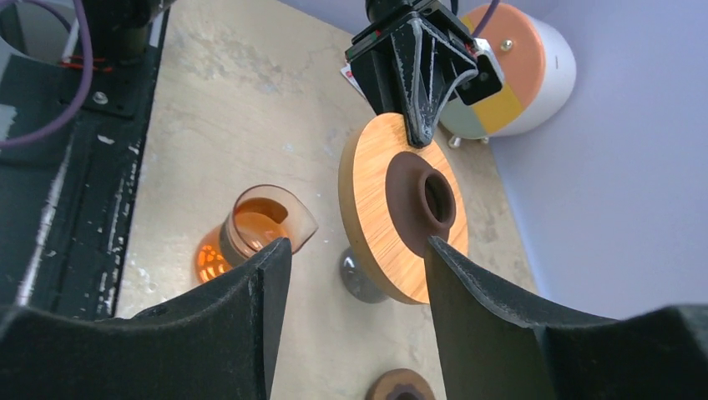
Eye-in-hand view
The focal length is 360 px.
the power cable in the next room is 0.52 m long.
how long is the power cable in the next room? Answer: it's 0.52 m long.
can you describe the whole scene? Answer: a black gripper holds up a round, light wooden disc with a brown raised centre over a beige, speckled surface. a clear container with an orange tint sits nearby, and a brown ring-shaped piece lies near the bottom edge. two dark gripper fingers poke in from the bottom, with a pale wall on the right.
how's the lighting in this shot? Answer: fairly bright and even
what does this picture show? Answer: a robot gripper is holding a round wooden disc with a brown centre above a speckled work surface, seen from another gripper's camera.
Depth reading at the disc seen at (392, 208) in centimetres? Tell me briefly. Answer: Estimated at 20.2 cm.
